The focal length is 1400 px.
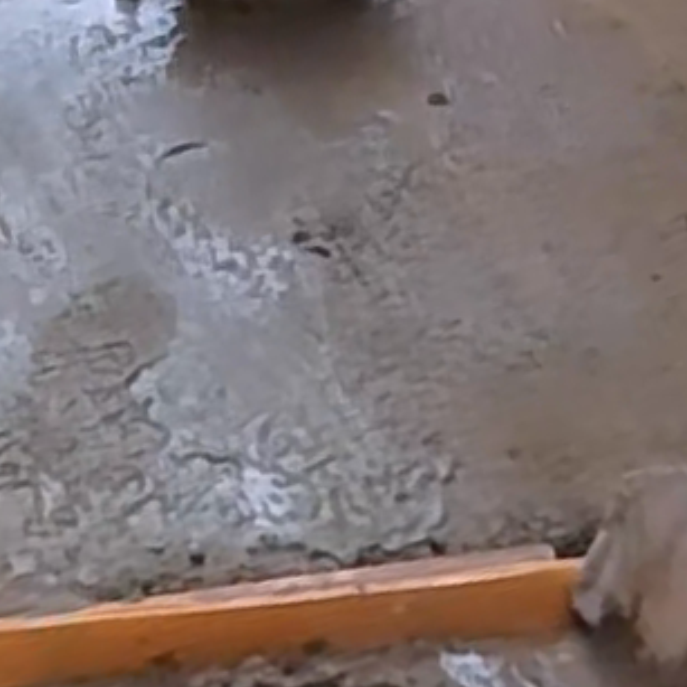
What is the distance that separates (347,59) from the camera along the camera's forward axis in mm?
1230

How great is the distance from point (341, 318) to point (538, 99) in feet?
1.06

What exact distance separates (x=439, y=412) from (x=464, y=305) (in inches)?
4.31

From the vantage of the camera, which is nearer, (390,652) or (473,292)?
(390,652)

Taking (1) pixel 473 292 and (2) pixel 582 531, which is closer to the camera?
(2) pixel 582 531

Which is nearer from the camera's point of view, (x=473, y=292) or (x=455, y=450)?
(x=455, y=450)

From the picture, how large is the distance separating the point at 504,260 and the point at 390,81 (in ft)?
0.80

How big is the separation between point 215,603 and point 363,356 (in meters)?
0.22

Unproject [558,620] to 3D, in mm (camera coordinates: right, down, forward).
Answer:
(124, 160, 857)

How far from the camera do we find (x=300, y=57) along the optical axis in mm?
1227

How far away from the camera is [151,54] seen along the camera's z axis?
1.23 m

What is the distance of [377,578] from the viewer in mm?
829

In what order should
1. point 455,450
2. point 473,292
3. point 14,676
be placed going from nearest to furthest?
1. point 14,676
2. point 455,450
3. point 473,292

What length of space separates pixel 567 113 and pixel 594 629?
481 mm

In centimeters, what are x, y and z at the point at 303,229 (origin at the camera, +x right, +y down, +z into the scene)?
(-3.0, -8.6, 105.5)

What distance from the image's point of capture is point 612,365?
978mm

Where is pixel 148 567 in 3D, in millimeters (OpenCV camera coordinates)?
(-114, 130, 831)

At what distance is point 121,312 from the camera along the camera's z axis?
0.98 metres

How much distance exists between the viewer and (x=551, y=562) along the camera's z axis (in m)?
0.85

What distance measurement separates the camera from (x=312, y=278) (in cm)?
101.4

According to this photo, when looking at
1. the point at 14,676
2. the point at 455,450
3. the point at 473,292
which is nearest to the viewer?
the point at 14,676

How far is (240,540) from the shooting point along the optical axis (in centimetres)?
84.5

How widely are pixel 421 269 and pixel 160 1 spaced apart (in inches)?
17.04
